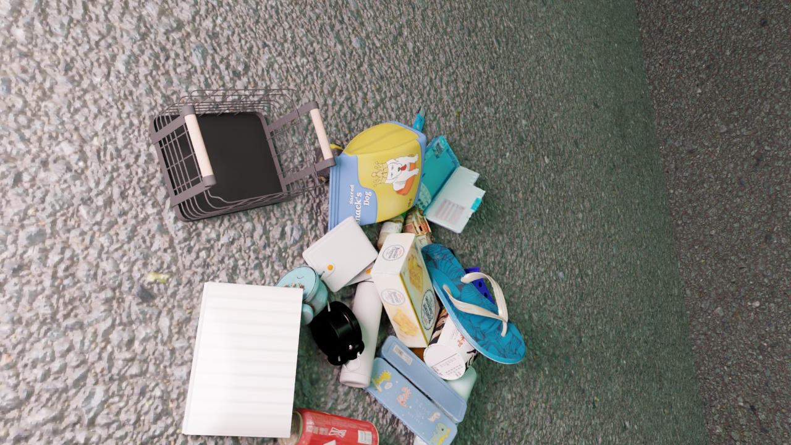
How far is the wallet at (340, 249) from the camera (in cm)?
100.0
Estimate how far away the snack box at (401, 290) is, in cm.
106.6
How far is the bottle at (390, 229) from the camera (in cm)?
114.3
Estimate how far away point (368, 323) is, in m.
0.99
